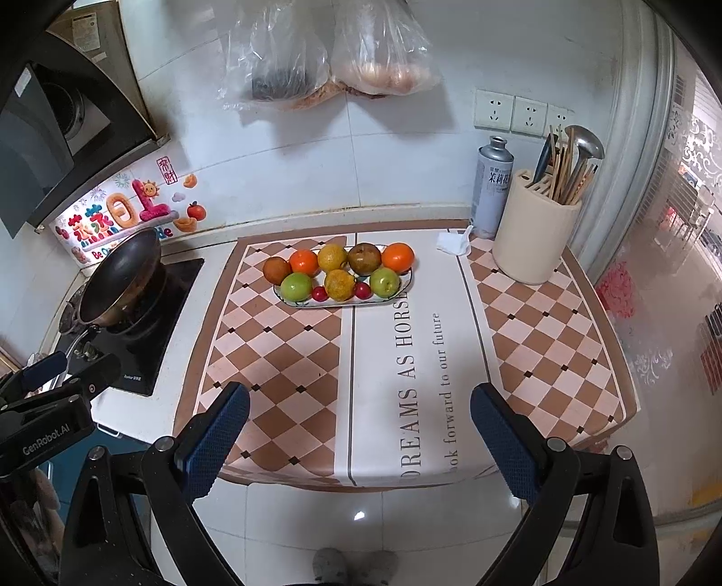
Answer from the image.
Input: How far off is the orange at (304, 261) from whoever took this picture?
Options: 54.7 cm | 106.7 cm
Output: 54.7 cm
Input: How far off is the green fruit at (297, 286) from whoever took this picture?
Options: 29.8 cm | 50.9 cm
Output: 50.9 cm
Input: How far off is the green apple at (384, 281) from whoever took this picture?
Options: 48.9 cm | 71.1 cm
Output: 48.9 cm
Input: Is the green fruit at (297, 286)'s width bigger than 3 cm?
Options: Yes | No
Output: Yes
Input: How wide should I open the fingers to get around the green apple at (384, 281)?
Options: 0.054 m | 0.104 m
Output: 0.054 m
